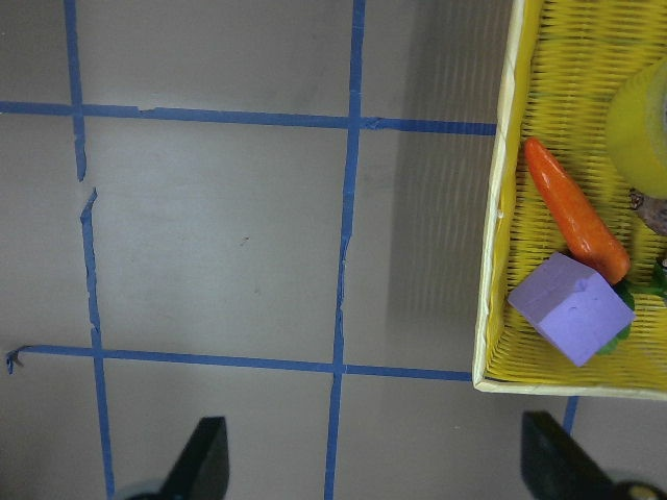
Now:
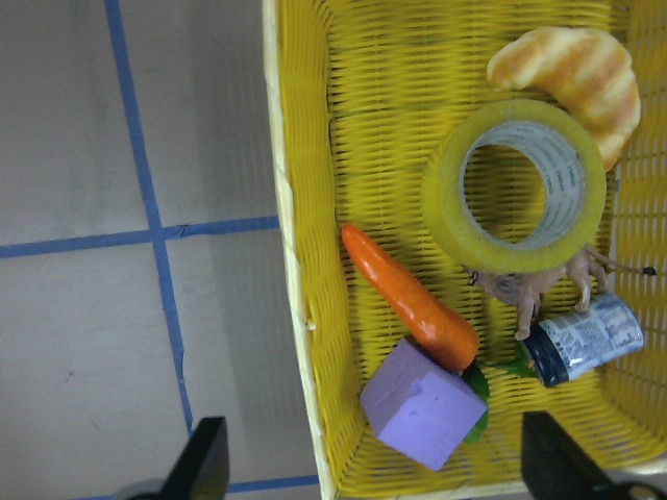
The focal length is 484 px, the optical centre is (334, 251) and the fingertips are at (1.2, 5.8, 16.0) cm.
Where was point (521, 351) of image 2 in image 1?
[660, 281]
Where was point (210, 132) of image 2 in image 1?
[423, 36]
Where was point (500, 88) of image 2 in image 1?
out of view
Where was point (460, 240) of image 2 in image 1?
[656, 153]
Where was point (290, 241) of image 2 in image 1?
[505, 131]
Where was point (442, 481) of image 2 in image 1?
[577, 379]
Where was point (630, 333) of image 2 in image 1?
out of view
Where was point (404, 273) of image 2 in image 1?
[577, 189]
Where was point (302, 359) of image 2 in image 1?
[489, 241]
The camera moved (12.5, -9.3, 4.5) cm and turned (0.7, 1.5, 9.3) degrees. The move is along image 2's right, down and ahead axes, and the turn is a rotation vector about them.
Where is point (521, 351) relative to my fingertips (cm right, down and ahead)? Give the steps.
Match in image 1: (660, 281)
Lens distortion: small
Without the rotation = (660, 281) rotated by (-0.7, -1.5, -9.3) degrees = (643, 235)
Parallax in x = 643 - 521 = 122 px
Pixels from centre = 643 - 334 = 309 px
Depth = (focal length · move right - pixels from centre · move ahead) / parallax = (484 · 12.5 - 309 · 4.5) / 122 = (6050 - 1390.5) / 122 = 4659.5 / 122 = 38.2 cm
Right of the camera = (x - centre x) · depth / focal length = (521 - 334) · 38.2 / 484 = 14.8 cm
Down from the camera = (y - centre y) · depth / focal length = (351 - 251) · 38.2 / 484 = 7.9 cm
Offset = (right, down, depth) - fingertips = (14.8, 7.9, 38.2) - (1.2, 5.8, 16.0) = (13.6, 2.1, 22.2) cm
Is that point where the fingertips would close? no
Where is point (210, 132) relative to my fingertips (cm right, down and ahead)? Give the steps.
Match in image 1: (423, 36)
Lens distortion: small
Without the rotation = (423, 36) rotated by (-0.7, -1.5, -9.3) degrees = (375, 33)
Parallax in x = 375 - 210 = 165 px
Pixels from centre = 375 - 334 = 41 px
Depth = (focal length · move right - pixels from centre · move ahead) / parallax = (484 · 12.5 - 41 · 4.5) / 165 = (6050 - 184.5) / 165 = 5865.5 / 165 = 35.5 cm
Right of the camera = (x - centre x) · depth / focal length = (210 - 334) · 35.5 / 484 = -9.1 cm
Down from the camera = (y - centre y) · depth / focal length = (132 - 251) · 35.5 / 484 = -8.7 cm
Offset = (right, down, depth) - fingertips = (-9.1, -8.7, 35.5) - (1.2, 5.8, 16.0) = (-10.3, -14.5, 19.5) cm
Is that point where the fingertips would close? no
